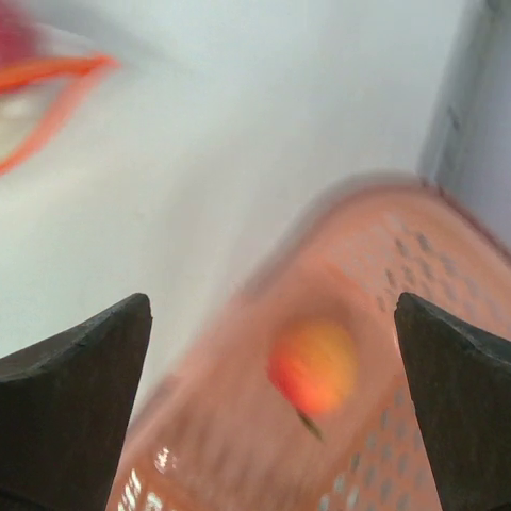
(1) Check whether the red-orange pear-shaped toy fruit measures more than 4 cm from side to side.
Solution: yep
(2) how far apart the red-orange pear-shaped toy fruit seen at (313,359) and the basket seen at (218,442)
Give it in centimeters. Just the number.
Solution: 10.7
